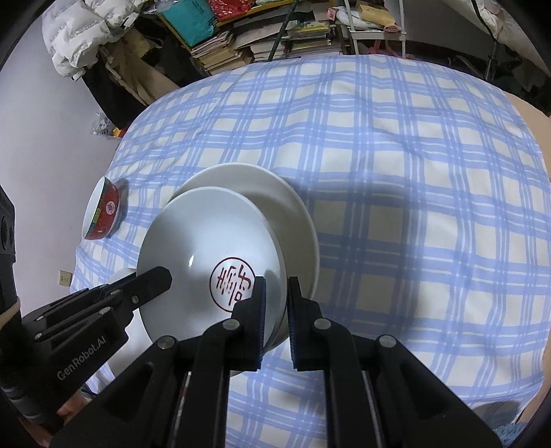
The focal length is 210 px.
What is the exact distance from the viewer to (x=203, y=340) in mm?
67

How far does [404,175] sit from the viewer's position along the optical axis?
0.523 ft

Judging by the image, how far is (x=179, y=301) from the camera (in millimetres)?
147

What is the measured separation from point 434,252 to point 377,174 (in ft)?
0.28

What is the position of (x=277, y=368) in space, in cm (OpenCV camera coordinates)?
(0.2, 12.0, 15.5)

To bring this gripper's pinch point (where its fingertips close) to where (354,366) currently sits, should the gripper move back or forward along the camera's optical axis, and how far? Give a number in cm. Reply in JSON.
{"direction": "back", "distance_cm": 7.5}

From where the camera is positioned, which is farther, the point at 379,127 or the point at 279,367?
the point at 379,127

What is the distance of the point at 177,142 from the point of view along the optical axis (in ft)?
0.95

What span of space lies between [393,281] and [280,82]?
0.28 metres

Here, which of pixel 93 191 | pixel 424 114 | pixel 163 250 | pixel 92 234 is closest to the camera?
pixel 163 250

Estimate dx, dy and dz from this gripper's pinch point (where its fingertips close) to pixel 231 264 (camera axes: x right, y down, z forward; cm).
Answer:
(-3.3, -1.0, 2.3)

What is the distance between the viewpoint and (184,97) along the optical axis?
341 millimetres

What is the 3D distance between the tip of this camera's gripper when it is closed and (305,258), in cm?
2.5

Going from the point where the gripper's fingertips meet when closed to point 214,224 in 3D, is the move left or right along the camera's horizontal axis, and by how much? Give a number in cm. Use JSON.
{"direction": "left", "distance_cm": 4.4}

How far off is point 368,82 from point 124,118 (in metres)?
1.15

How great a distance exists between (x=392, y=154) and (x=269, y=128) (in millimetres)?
141

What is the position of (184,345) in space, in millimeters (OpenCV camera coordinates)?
(-35, 46, 69)

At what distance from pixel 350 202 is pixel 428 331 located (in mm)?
129

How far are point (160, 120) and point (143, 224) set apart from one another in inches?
9.28

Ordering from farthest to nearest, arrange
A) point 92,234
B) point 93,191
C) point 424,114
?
1. point 93,191
2. point 92,234
3. point 424,114

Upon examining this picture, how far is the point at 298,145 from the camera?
0.21 m

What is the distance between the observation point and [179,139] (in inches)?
11.48

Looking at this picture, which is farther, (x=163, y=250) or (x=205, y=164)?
(x=205, y=164)

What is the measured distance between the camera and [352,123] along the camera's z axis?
192 mm

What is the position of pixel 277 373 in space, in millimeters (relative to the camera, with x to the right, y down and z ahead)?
(2, 125, 153)

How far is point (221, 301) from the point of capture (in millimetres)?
150

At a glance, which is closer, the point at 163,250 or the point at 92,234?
the point at 163,250
